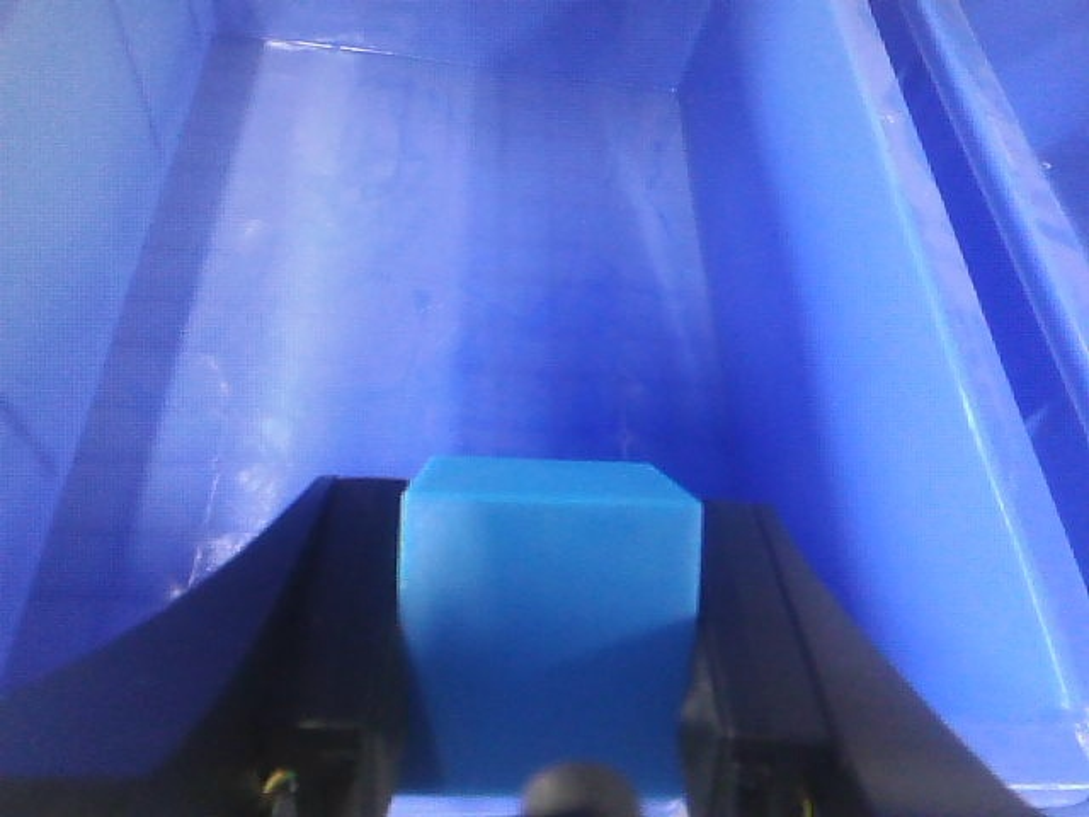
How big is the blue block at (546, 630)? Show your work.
Actual span ≈ 3.3 cm
Edges: (542, 764), (553, 461)
Span in pixels = √((553 - 542)² + (764 - 461)²) = 303 px
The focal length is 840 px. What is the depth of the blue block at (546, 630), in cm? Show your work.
Depth = focal length · actual span / span in pixels = 840 · 3.3 / 303 = 9.1 cm
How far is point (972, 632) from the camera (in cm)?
24.3
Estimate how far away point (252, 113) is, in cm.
51.6
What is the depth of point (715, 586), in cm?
8.8
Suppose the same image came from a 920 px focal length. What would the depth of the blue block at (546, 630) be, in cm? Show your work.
Depth = focal length · actual span / span in pixels = 920 · 3.3 / 303 = 10.0 cm
